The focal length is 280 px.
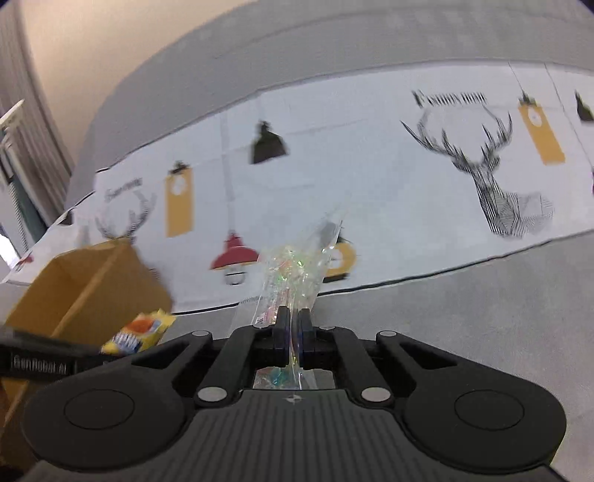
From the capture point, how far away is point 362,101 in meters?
0.355

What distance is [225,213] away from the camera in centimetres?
39.4

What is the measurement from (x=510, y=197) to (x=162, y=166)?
0.547m

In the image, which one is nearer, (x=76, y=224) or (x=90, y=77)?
(x=76, y=224)

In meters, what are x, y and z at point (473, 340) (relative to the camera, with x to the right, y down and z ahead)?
(0.155, 0.078, 0.199)

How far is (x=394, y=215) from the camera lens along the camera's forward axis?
12.82 inches

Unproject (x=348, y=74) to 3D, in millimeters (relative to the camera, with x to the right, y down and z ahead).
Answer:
(80, -271, 358)

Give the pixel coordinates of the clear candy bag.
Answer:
(293, 274)

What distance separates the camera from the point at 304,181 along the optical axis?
14.46 inches

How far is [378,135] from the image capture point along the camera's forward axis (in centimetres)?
34.8

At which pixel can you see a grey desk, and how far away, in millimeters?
[483, 315], 213 millimeters

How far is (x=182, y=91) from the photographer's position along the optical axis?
433 mm

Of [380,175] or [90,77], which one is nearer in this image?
[380,175]

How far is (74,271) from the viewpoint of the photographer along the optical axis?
40.3 cm

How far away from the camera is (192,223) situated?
0.409 meters

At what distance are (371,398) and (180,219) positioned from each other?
422mm

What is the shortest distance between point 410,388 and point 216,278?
0.349 m

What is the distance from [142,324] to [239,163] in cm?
28.1
